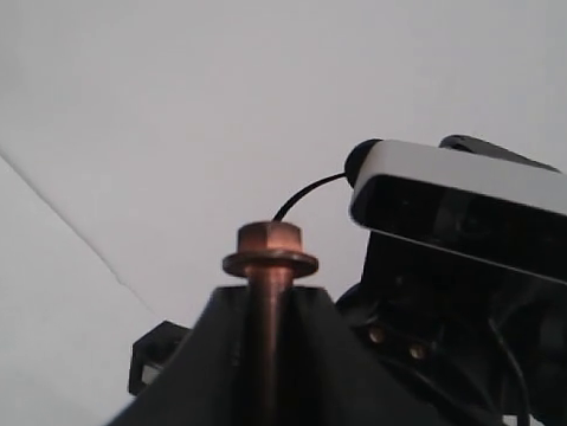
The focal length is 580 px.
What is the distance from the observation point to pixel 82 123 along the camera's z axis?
703 millimetres

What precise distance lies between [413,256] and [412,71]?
1.604 ft

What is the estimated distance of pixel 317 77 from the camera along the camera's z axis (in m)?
0.649

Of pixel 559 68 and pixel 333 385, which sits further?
pixel 559 68

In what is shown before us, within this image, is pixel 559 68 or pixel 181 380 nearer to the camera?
pixel 181 380

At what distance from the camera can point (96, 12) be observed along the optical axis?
26.65 inches

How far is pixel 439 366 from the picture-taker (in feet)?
0.566

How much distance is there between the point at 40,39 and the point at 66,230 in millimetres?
236

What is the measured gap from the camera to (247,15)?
649 millimetres

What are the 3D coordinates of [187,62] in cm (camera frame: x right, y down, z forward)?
(-11.2, -17.6, 66.9)

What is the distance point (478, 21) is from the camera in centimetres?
61.6

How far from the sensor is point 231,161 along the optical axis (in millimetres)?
680

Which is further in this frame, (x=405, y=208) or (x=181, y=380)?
(x=405, y=208)

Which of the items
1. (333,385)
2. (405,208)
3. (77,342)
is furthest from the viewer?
(77,342)

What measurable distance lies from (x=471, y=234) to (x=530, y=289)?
0.030 meters

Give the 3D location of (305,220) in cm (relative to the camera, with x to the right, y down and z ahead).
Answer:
(2.6, 0.9, 67.6)

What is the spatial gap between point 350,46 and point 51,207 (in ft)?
1.377

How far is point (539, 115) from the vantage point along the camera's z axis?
62.3 centimetres

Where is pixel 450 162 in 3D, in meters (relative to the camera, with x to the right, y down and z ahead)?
(0.045, -0.014, 0.160)

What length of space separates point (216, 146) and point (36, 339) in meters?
0.279

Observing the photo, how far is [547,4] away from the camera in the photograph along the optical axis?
604 millimetres

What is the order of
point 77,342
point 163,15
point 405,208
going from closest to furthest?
point 405,208 → point 77,342 → point 163,15

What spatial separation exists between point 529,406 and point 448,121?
48.1cm
